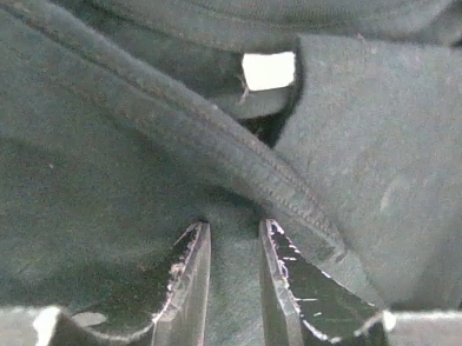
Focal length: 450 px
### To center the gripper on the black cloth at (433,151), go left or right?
right

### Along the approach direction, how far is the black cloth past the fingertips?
43 mm

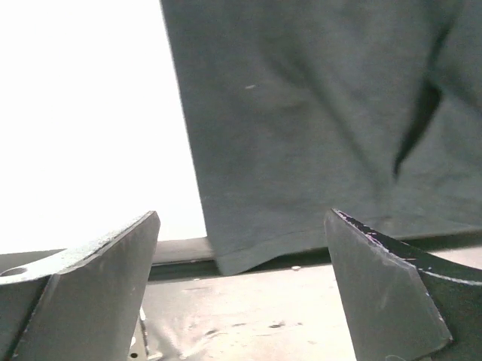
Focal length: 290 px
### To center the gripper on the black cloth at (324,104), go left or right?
right

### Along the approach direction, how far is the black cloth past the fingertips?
85 mm

